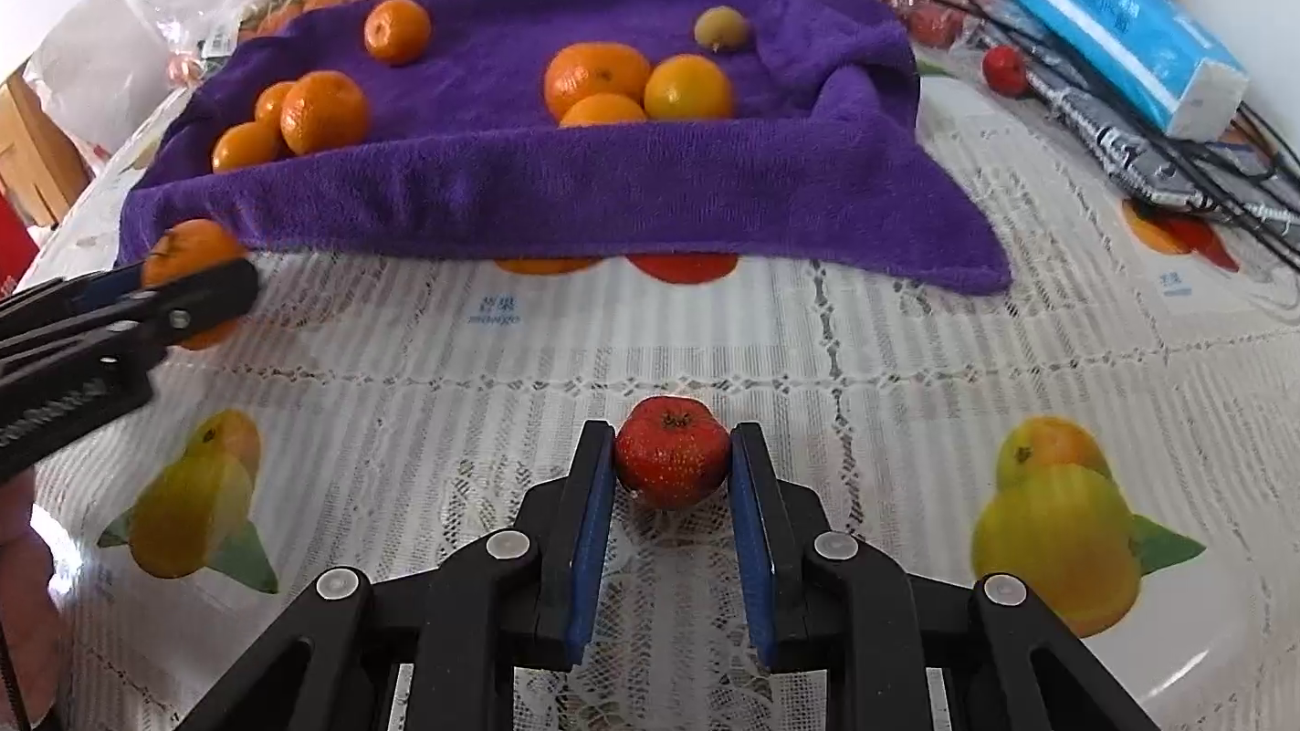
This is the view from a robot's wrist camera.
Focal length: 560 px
If the red fruit located at (x=673, y=447) stays put, which way does the small yellow fruit located at (x=1059, y=529) go to reach it, right or left? left
Horizontally in the photo, is the path from the purple towel located at (x=466, y=167) to the red fruit located at (x=673, y=447) to the right or to the left? right
compared to the small pale longan, is the red fruit located at (x=673, y=447) farther from or closer to the camera? closer
Where is the small pale longan vertically in the frame compared to the small yellow fruit located at (x=1059, y=529), up or down? up
